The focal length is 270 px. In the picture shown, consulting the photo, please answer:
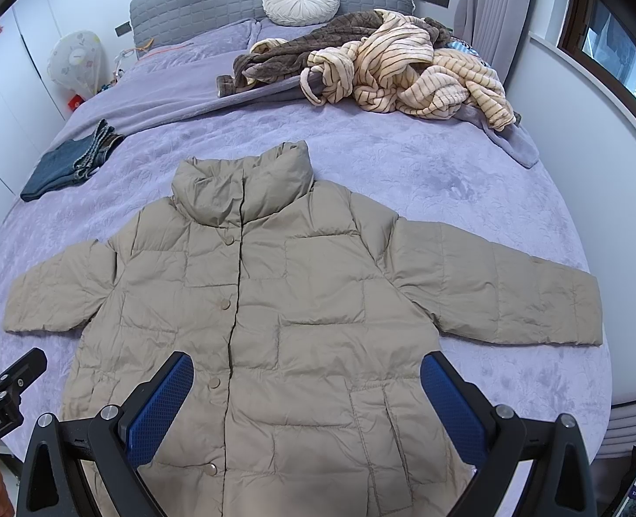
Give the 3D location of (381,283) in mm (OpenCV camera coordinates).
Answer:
(77, 29, 318)

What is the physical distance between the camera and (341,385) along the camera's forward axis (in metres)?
0.258

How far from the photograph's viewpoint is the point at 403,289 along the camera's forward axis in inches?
12.28

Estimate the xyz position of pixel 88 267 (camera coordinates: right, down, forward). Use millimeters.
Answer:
(-380, 6, 329)

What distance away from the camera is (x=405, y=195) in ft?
1.400

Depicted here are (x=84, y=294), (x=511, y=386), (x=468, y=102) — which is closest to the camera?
(x=511, y=386)

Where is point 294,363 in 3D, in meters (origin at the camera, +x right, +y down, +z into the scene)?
(-0.025, 0.112, 0.273)

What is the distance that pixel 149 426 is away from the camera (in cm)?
6.1

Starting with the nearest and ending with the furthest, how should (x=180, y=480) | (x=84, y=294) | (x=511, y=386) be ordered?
(x=180, y=480), (x=511, y=386), (x=84, y=294)

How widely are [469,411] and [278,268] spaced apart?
0.985 ft

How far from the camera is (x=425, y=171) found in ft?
1.490

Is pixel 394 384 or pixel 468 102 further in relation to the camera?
pixel 468 102

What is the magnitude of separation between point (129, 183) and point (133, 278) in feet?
0.864

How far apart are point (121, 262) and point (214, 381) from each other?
0.254m

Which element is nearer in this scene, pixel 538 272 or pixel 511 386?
pixel 511 386

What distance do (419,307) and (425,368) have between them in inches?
8.32

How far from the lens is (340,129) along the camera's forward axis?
528 millimetres

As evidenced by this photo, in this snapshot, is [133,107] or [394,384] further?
[133,107]

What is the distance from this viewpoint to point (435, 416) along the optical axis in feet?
0.759

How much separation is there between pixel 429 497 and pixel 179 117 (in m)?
0.869

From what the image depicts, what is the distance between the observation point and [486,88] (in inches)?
18.62

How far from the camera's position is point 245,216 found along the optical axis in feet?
1.242

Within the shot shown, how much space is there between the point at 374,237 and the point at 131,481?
0.346m
